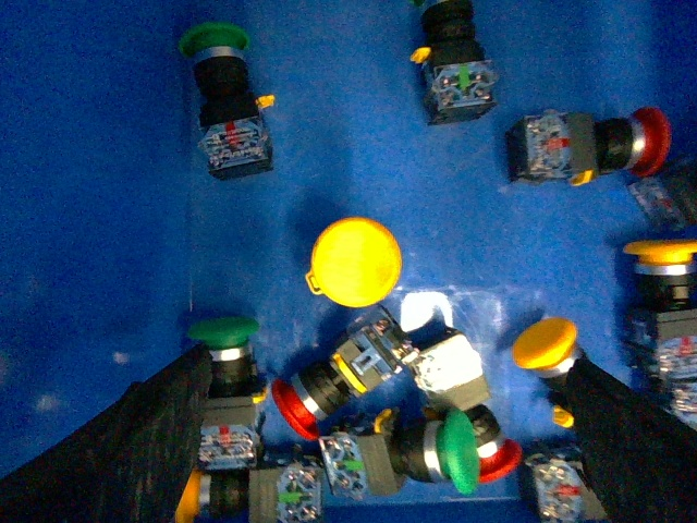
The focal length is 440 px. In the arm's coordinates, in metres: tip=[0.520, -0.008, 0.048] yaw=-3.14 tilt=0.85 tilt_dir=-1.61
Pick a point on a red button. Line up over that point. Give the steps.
Red button: pixel (327, 388)
Going straight down, the gripper lands at: (347, 388)
Offset right in the picture ≈ -0.010 m
Offset up in the picture ≈ 0.000 m
Picture right, in the arm's axes = (cos(yaw), sin(yaw)) = (cos(-3.14), sin(-3.14)) = (-1.000, -0.002)
Picture up, in the arm's axes = (-sin(yaw), cos(yaw)) = (0.002, -1.000)
Move = offset right × picture right + offset up × picture up = -0.010 × (-1.000, -0.002) + 0.000 × (0.002, -1.000) = (0.010, 0.000) m
New position = tip + move = (0.520, -0.008) + (0.010, 0.000) = (0.530, -0.008) m
Length of the move = √(0.010² + 0.000²) = 0.010 m
Lined up already (within 0.02 m)? 0.010 < 0.02, so yes
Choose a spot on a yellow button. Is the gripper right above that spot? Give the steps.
Yellow button: pixel (356, 263)
Going straight down, the gripper lands at: (347, 388)
Offset right in the picture ≈ -0.001 m
Offset up in the picture ≈ 0.047 m
Picture right, in the arm's axes = (cos(yaw), sin(yaw)) = (cos(-3.14), sin(-3.14)) = (-1.000, -0.002)
Picture up, in the arm's axes = (-sin(yaw), cos(yaw)) = (0.002, -1.000)
Move = offset right × picture right + offset up × picture up = -0.001 × (-1.000, -0.002) + 0.047 × (0.002, -1.000) = (0.001, -0.047) m
New position = tip + move = (0.520, -0.008) + (0.001, -0.047) = (0.521, -0.055) m
Length of the move = √(0.001² + (-0.047)²) = 0.047 m
Lined up (within 0.02 m)? 0.047 ≥ 0.02, so no
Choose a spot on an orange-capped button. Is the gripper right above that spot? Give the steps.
Orange-capped button: pixel (545, 344)
Going straight down, the gripper lands at: (347, 388)
Offset right in the picture ≈ 0.104 m
Offset up in the picture ≈ 0.024 m
Picture right, in the arm's axes = (cos(yaw), sin(yaw)) = (cos(-3.14), sin(-3.14)) = (-1.000, -0.002)
Picture up, in the arm's axes = (-sin(yaw), cos(yaw)) = (0.002, -1.000)
Move = offset right × picture right + offset up × picture up = 0.104 × (-1.000, -0.002) + 0.024 × (0.002, -1.000) = (-0.104, -0.024) m
New position = tip + move = (0.520, -0.008) + (-0.104, -0.024) = (0.416, -0.032) m
Length of the move = √((-0.104)² + (-0.024)²) = 0.107 m
Lined up (within 0.02 m)? 0.107 ≥ 0.02, so no
